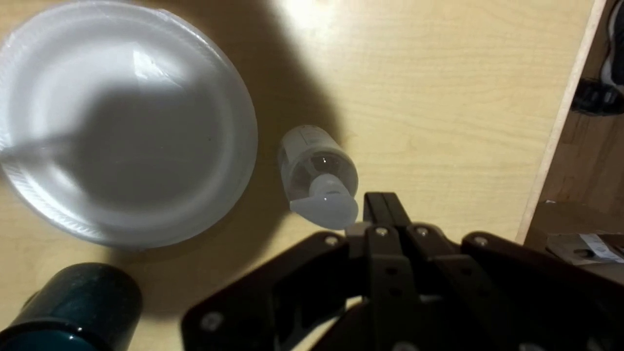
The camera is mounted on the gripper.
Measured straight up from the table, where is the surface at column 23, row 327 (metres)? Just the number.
0.094

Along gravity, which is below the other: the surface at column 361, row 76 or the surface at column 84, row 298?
surface at column 361, row 76

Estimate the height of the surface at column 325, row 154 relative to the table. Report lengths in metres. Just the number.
0.098

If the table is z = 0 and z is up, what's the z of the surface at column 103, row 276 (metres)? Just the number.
0.022

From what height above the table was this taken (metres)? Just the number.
0.345

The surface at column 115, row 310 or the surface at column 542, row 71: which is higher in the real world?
surface at column 115, row 310

